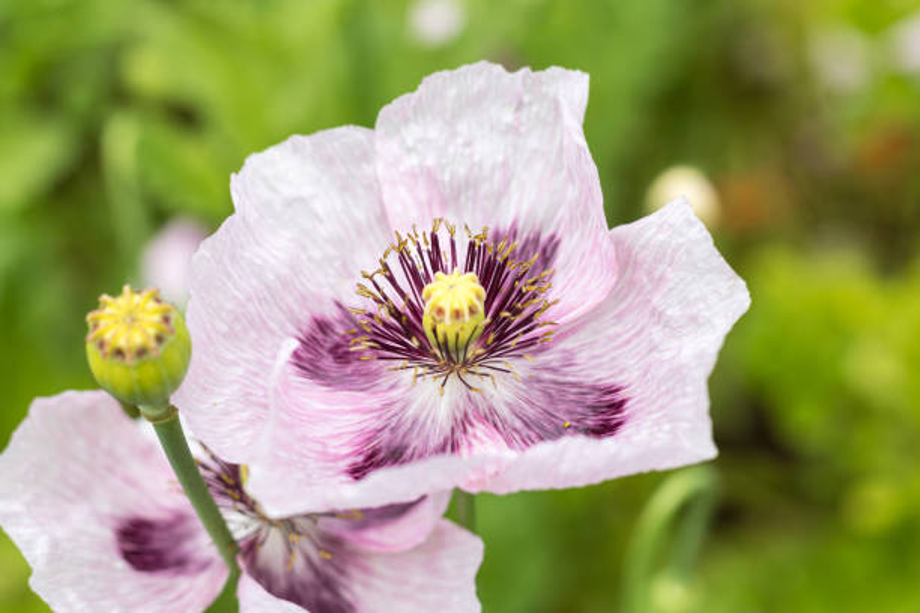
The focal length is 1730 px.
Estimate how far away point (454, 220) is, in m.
0.313
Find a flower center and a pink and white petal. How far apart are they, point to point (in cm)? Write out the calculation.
Flower center: pixel (456, 304), depth ≈ 29.1 cm
Pink and white petal: pixel (275, 275), depth ≈ 29.1 cm
Difference across the image ≈ 3.1 cm
Depth difference = 29.1 − 29.1 = 0.0 cm
Straight-line distance = √(difference across the image² + depth difference²) = √(3.1² + 0.0²) = 3.1 cm
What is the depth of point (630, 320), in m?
0.290
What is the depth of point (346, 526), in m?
0.295
